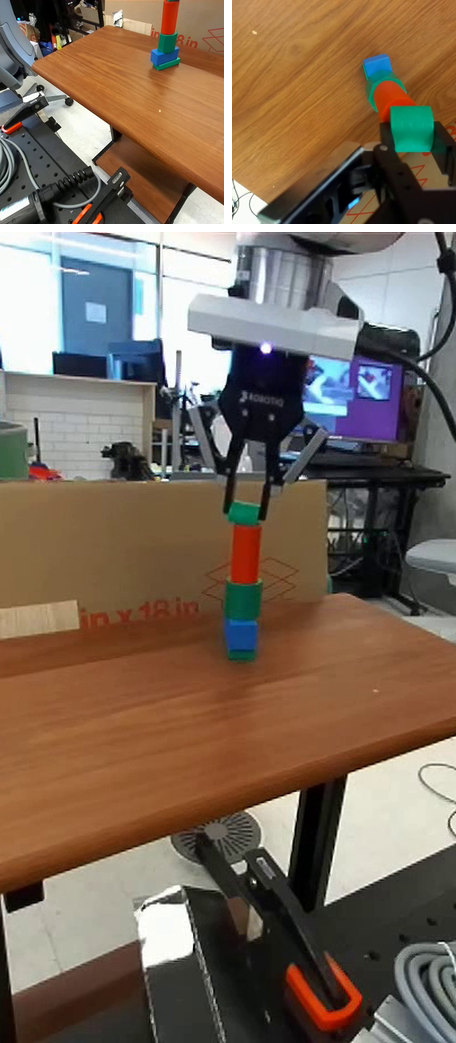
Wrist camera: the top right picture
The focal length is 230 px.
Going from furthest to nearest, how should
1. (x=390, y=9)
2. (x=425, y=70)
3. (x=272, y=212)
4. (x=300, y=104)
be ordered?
(x=300, y=104) > (x=425, y=70) > (x=390, y=9) > (x=272, y=212)

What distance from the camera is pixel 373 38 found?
11.35 inches

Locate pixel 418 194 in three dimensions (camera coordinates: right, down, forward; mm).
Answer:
(27, 30, 81)

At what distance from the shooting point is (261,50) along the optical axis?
0.988 feet

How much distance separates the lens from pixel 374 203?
34.3 cm

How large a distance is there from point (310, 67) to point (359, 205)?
225 millimetres

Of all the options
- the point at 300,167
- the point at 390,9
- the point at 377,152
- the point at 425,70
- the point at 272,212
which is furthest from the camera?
the point at 300,167

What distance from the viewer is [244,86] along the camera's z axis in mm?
320

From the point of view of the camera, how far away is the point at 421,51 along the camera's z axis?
11.45 inches

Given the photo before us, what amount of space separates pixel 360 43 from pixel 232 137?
0.728 feet

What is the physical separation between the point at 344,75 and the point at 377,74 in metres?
0.07

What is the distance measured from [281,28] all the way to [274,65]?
1.88 inches

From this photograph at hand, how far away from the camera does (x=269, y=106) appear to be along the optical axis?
328 mm

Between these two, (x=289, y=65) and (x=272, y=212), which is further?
(x=289, y=65)

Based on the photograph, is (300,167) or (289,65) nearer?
(289,65)

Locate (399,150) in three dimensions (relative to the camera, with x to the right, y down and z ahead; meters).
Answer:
(0.040, 0.027, 0.159)

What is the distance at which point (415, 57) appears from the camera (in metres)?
0.29

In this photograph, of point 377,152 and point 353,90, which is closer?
point 377,152

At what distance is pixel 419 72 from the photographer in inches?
11.84

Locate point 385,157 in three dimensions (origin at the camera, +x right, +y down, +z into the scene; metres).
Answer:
(0.021, 0.023, 0.115)

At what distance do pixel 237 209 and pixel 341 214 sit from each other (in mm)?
1446

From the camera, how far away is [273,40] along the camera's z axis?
0.971ft

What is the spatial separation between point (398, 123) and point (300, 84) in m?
0.19
